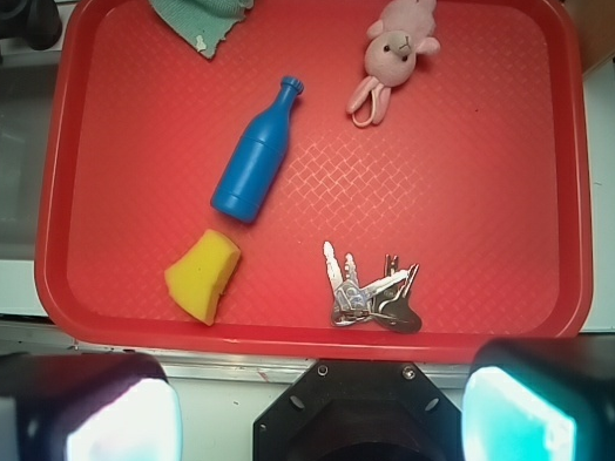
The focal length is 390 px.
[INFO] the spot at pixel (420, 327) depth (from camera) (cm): 28.3
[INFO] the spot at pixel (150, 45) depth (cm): 31.5
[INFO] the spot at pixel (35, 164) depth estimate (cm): 31.9
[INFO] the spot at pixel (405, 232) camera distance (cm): 29.5
